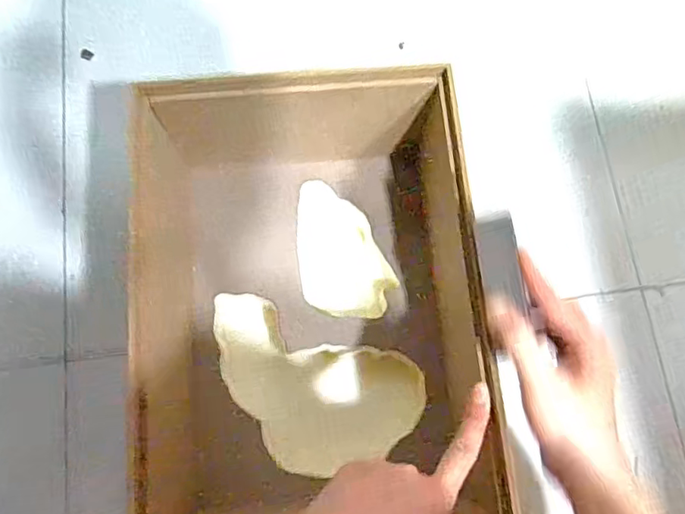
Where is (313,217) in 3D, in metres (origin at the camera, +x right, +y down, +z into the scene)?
(-0.028, -0.039, 0.559)

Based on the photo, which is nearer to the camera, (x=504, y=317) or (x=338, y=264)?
(x=504, y=317)

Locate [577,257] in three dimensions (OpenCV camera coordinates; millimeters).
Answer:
(244, 0, 598)

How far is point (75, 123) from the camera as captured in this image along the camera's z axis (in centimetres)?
62.7

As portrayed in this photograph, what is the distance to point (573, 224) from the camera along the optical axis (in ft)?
1.998

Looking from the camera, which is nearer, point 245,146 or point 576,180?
point 245,146

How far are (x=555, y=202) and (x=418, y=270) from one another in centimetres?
19.1

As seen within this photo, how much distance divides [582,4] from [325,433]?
66.1 cm

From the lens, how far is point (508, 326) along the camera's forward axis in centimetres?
36.1

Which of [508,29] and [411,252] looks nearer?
[411,252]

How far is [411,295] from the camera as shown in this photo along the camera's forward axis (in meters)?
0.538

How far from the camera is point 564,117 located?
0.637 m

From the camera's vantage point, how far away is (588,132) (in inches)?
24.62

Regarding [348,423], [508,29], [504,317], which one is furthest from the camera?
[508,29]

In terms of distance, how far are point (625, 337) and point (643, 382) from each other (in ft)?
0.151

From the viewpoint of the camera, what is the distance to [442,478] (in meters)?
0.365

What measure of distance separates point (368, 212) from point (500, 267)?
0.209 metres

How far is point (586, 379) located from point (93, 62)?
23.94 inches

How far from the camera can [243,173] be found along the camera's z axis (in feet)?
1.790

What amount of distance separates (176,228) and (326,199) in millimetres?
146

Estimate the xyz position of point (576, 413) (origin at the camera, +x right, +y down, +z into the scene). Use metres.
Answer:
(0.139, 0.093, 0.343)

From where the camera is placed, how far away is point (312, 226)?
557 mm

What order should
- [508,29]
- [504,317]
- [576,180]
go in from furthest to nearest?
[508,29], [576,180], [504,317]
